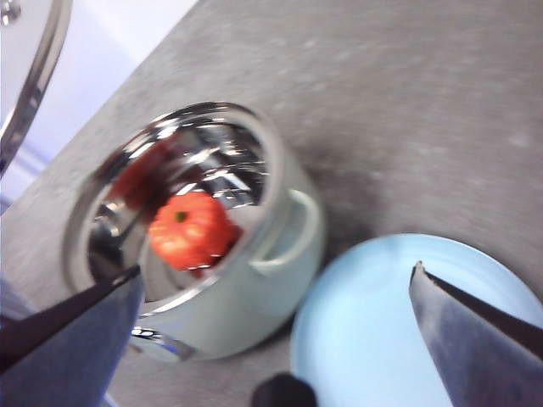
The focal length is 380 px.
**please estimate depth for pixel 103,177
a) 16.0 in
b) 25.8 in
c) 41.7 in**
a)

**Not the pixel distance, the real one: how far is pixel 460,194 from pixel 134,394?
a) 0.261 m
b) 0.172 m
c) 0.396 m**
c)

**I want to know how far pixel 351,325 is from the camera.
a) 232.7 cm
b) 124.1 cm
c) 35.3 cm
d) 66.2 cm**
c)

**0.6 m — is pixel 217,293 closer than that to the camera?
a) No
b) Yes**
b)

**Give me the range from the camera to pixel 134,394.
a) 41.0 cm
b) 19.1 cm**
a)

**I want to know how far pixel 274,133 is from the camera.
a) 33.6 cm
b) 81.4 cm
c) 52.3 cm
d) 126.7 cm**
a)

